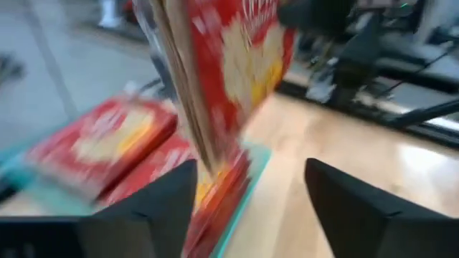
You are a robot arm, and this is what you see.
Q: The basket seen at (252,159): nearer than 0.16 m to the end effector's fingertips? Answer yes or no.
A: No
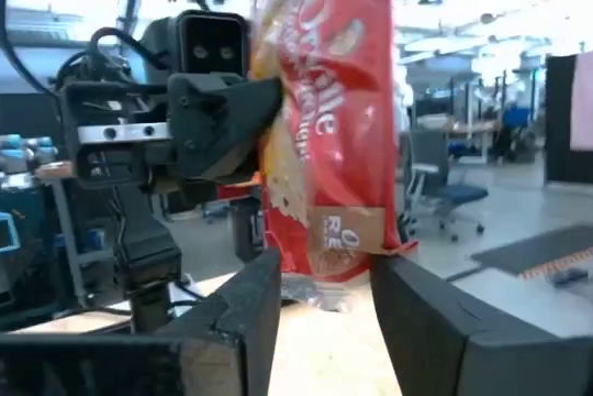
Q: The bag seen at (328,143): nearer than 0.061 m to the end effector's fingertips? Answer yes or no.
A: Yes
